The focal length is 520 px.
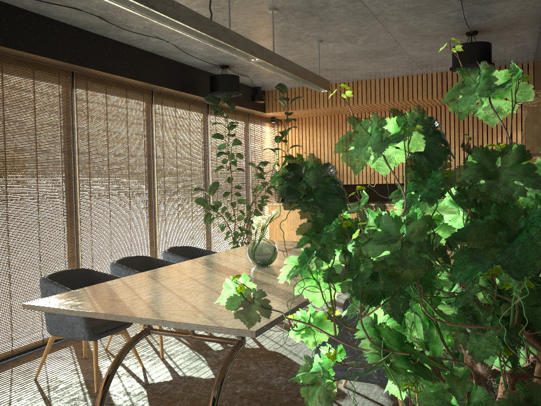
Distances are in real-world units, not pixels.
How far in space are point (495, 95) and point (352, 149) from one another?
0.96 ft

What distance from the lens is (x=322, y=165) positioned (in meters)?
0.92

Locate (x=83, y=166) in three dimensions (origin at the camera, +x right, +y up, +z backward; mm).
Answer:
(-2211, 427, -6080)

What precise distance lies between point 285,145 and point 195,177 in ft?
11.0

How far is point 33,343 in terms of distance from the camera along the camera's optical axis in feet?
18.0

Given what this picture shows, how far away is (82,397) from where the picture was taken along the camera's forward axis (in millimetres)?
4244

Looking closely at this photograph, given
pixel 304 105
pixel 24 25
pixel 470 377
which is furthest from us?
pixel 304 105

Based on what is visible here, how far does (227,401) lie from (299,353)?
127cm

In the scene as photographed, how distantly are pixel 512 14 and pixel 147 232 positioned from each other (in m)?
5.22

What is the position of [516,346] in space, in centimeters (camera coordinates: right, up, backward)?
(36, -21, -76)

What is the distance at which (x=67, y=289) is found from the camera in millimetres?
4413

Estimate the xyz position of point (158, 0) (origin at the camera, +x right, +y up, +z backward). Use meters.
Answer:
(-0.75, 1.35, -3.42)

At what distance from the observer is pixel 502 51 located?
7298mm

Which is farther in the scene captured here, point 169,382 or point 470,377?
point 169,382

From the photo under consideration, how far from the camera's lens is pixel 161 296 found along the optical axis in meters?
3.73

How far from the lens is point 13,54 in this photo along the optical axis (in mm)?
5125

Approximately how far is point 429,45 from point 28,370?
19.9 feet

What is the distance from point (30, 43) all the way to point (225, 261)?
293cm

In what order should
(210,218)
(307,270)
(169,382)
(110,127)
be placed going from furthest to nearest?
(210,218) → (110,127) → (169,382) → (307,270)

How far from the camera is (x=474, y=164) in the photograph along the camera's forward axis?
75cm

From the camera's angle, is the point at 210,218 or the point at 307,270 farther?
the point at 210,218

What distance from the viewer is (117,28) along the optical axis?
5755 mm

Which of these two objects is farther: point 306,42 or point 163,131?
point 163,131
